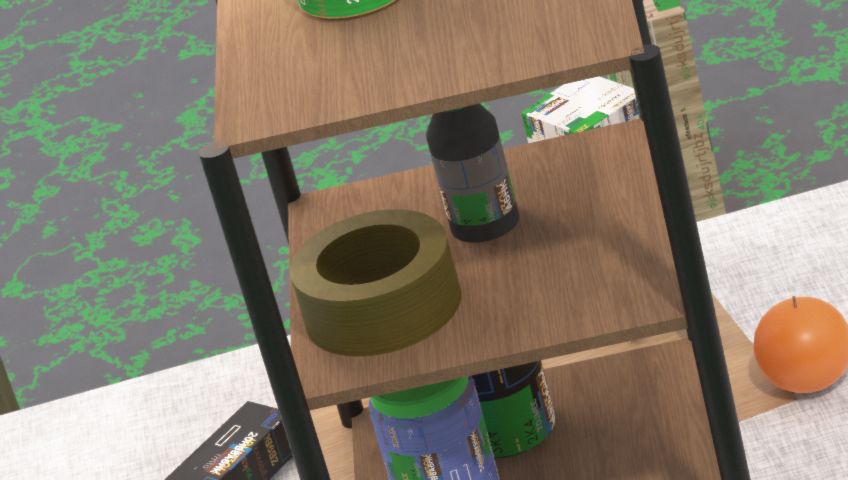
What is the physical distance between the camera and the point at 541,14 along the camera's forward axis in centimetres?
198.4

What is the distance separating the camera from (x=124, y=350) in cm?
424.6

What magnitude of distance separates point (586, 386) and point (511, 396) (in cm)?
11.0

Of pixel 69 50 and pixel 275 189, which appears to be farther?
pixel 69 50

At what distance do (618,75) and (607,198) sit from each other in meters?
1.98

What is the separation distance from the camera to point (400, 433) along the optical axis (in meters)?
2.14

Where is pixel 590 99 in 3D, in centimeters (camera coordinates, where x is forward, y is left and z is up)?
(232.9, -13.2, 11.1)

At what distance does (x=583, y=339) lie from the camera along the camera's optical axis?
2.02m

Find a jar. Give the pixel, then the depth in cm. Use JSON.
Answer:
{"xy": [434, 433], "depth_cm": 213.3}

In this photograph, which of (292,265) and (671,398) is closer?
(292,265)

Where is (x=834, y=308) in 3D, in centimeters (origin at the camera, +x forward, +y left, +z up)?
(226.5, -31.7, -5.3)

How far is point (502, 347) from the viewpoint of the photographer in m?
2.03

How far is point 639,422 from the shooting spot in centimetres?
228.1

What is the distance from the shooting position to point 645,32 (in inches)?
86.93

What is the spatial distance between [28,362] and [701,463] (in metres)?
2.20

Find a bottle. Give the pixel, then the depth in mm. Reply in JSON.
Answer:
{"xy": [472, 173], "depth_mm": 2125}

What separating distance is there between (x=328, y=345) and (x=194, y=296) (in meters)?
2.27

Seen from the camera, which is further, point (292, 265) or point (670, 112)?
point (292, 265)

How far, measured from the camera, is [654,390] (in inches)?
91.02
